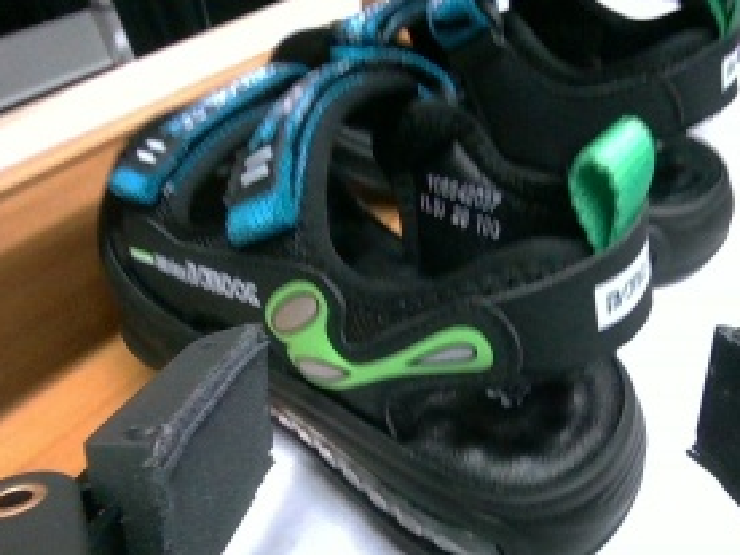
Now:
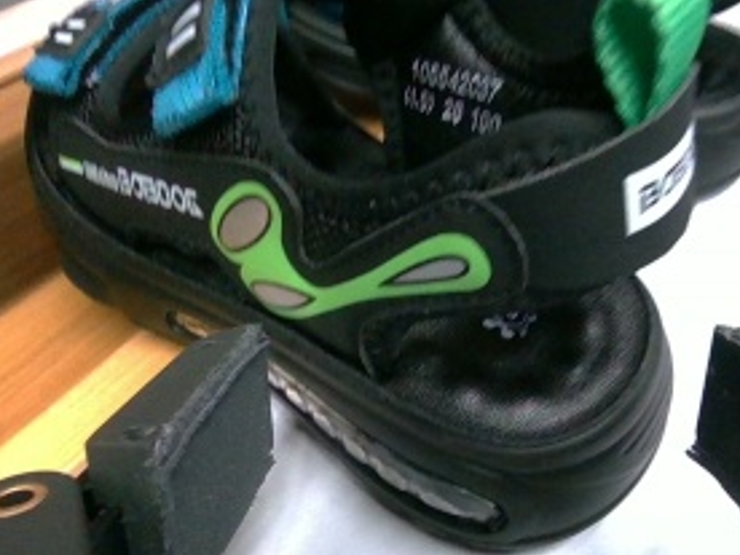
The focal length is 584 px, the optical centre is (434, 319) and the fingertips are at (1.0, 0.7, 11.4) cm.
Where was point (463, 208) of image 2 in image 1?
[472, 309]
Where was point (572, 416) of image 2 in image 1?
[560, 471]
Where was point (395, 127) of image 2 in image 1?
[411, 224]
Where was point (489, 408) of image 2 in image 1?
[491, 464]
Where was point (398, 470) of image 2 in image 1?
[415, 517]
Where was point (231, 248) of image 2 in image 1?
[282, 331]
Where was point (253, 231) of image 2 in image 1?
[302, 319]
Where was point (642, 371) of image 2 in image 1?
[617, 434]
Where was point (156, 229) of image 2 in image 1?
[216, 312]
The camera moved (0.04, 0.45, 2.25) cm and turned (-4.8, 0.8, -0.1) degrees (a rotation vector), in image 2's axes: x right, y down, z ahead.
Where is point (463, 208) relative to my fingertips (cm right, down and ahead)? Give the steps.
Same point in image 1: (472, 309)
Lens distortion: small
Without the rotation = (472, 309) rotated by (4.8, -0.8, 0.1) degrees = (464, 260)
Parallax in y = 260 − 208 = 52 px
Pixels from centre = 260 − 319 = -59 px
Depth = (focal length × move down − pixels from centre × move ahead) / parallax = (584 × 0.45 − (-59) × 2.25) / 52 = (262.8 − (-132.75)) / 52 = 395.55 / 52 = 7.6 cm
Right of the camera = (x − centre x) × depth / focal length = (463 − 434) × 7.6 / 584 = 0.4 cm
Down from the camera = (y − centre y) × depth / focal length = (208 − 319) × 7.6 / 584 = -1.4 cm
Offset = (right, down, depth) − fingertips = (0.4, -1.4, 7.6) − (1.0, 0.7, 11.4) = (-0.6, -2.1, -3.8) cm
If I closed now, would that point be between the fingertips? no
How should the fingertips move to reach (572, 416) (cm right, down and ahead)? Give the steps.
Same point in image 1: (560, 471)
Lens distortion: small
Without the rotation = (560, 471) rotated by (4.8, -0.8, 0.1) degrees = (549, 420)
Parallax in x = 549 − 572 = -23 px
Pixels from centre = 549 − 434 = 115 px
Depth = (focal length × move right − pixels from centre × move ahead) / parallax = (584 × 0.04 − 115 × 2.25) / (-23) = (23.36 − 258.75) / (-23) = -235.39 / (-23) = 10.2 cm
Right of the camera = (x − centre x) × depth / focal length = (572 − 434) × 10.2 / 584 = 2.4 cm
Down from the camera = (y − centre y) × depth / focal length = (416 − 319) × 10.2 / 584 = 1.7 cm
Offset = (right, down, depth) − fingertips = (2.4, 1.7, 10.2) − (1.0, 0.7, 11.4) = (1.4, 1.0, -1.2) cm
If I closed now, would that point be between the fingertips? yes
